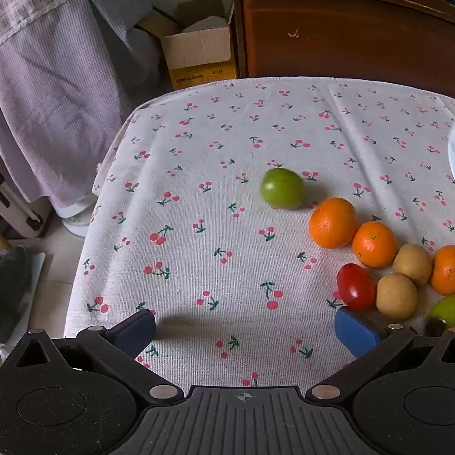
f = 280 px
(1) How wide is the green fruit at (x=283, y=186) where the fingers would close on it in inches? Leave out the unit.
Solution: 1.2
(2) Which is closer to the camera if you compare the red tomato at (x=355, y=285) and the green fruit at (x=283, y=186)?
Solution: red tomato
